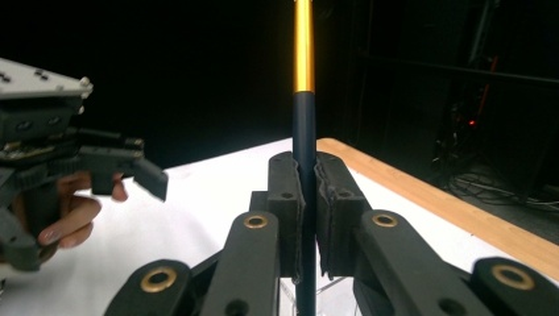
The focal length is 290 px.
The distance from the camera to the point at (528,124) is 135 centimeters.
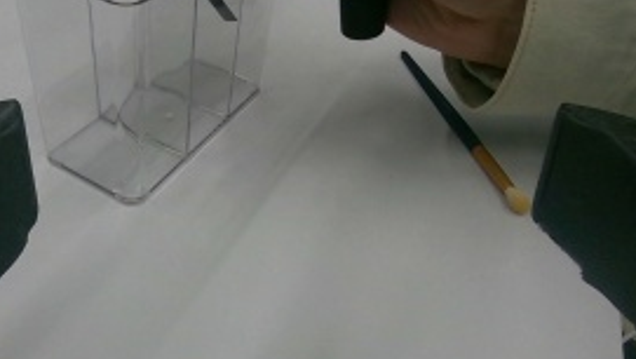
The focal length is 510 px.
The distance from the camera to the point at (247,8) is 25 centimeters.
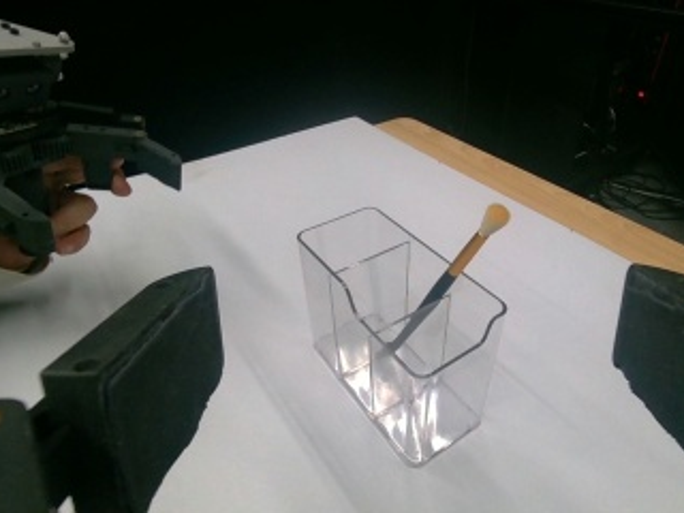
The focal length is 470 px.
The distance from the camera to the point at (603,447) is 28 centimeters.
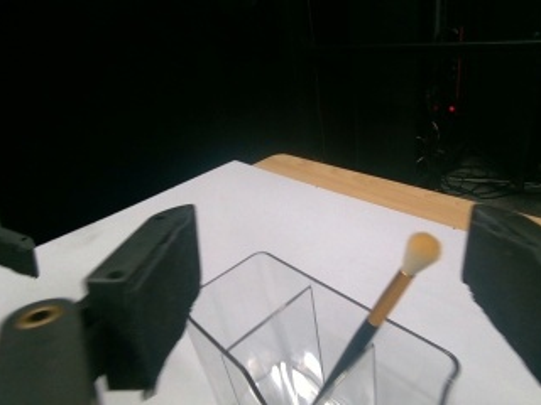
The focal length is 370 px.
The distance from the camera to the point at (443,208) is 45 centimeters.
